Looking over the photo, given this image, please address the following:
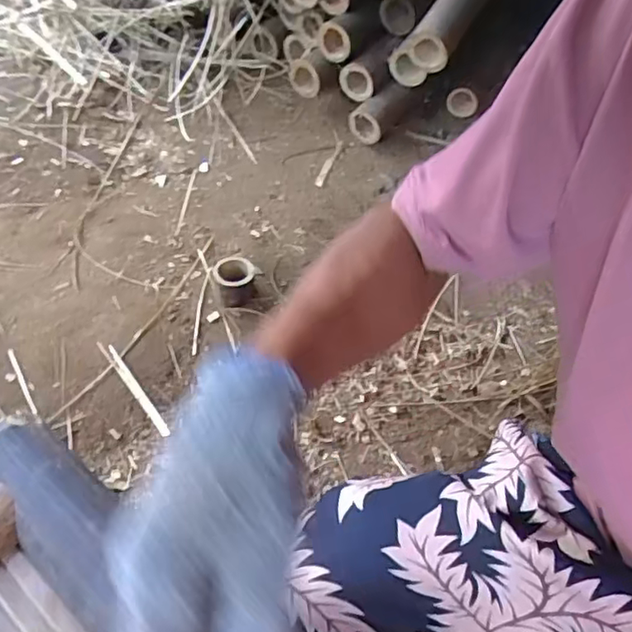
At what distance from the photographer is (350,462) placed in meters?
0.83

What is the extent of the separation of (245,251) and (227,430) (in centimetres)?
83.9

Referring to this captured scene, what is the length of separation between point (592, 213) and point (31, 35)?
142.8cm

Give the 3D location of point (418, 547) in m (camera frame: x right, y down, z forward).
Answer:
(0.083, 0.187, 0.484)

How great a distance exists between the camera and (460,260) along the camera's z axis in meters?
0.39

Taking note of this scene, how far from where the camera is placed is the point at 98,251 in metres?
1.03

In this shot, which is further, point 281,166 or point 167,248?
point 281,166

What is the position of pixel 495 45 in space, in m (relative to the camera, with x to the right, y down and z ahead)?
(0.399, -0.603, 1.330)

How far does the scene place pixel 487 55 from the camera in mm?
1341

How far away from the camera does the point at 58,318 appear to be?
951 mm

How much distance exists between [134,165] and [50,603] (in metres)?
0.95

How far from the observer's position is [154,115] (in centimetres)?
126.7

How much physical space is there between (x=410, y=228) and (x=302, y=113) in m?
1.01

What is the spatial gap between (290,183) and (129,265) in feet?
1.17

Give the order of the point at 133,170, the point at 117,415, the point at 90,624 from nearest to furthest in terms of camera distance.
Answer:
the point at 90,624 < the point at 117,415 < the point at 133,170

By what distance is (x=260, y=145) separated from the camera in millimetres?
1263

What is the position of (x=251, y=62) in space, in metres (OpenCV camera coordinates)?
(-0.139, -0.552, 1.300)

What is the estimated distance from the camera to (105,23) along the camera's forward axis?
1.28m

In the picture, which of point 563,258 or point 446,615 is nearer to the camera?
point 563,258

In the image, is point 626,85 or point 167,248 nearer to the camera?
point 626,85

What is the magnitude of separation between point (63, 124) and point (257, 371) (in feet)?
3.82

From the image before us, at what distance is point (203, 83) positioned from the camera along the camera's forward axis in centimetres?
126.5

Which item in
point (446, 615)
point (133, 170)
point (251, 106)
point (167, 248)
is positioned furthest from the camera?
point (251, 106)
